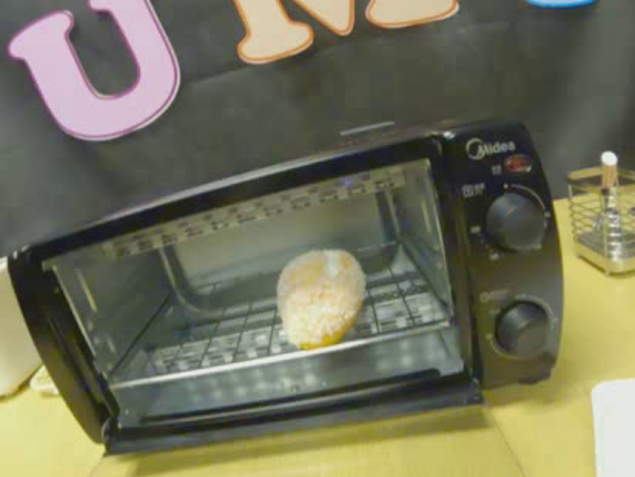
Query: The spot at pixel (581, 287) and the spot at pixel (584, 73): how much farther off is the second one? Use inches.
Result: 9.9 in
Query: The spot at pixel (139, 389) and the spot at pixel (555, 178): how much farther off is the second one? Use inches.
Result: 17.7 in
Query: So how far away from us is the spot at pixel (315, 16) in this picture? Use inches.
Result: 28.5 in
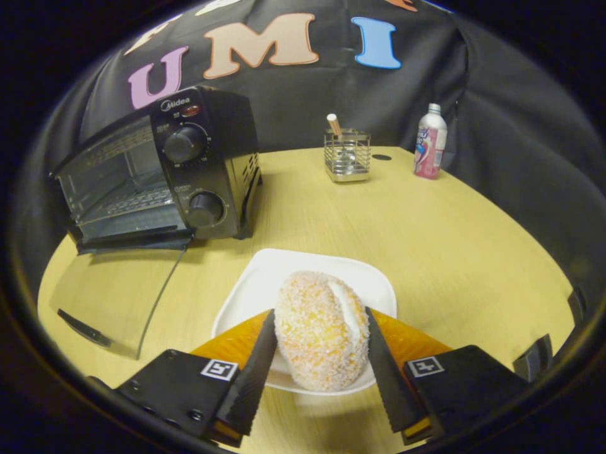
Query: The spot at pixel (232, 319) and the spot at pixel (290, 261): how much farther off is the second one? Use inches.
Result: 1.9 in
Query: The spot at pixel (341, 188) and the spot at pixel (283, 170): how much farther off is the second one? Use inches.
Result: 4.0 in
Query: So how far away from us is the spot at pixel (255, 178) in this picture? Use inches.
Result: 14.0 in
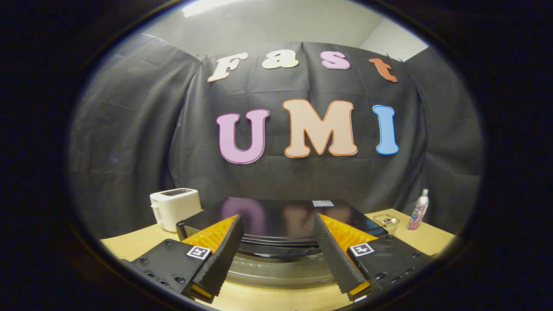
Query: So how far away from us is the spot at pixel (356, 190) in this picture? Use inches.
Result: 24.6 in
